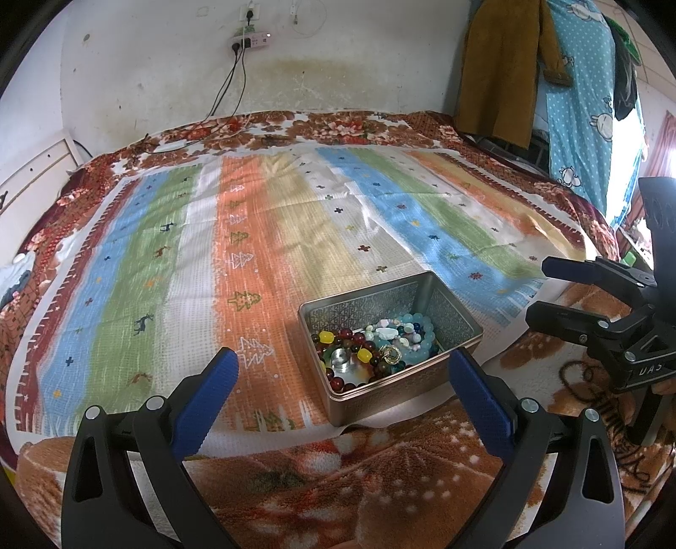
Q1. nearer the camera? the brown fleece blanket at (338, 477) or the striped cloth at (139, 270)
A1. That's the brown fleece blanket.

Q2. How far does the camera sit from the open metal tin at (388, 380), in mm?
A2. Looks like 173 millimetres.

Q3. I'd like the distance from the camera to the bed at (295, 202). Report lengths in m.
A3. It's 0.502 metres away.

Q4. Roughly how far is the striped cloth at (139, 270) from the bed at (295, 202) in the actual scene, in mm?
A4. Somewhere around 324 millimetres.

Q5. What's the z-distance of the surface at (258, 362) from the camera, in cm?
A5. Maybe 24.2 centimetres.

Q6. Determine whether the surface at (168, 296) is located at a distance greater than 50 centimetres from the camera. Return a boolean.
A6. False

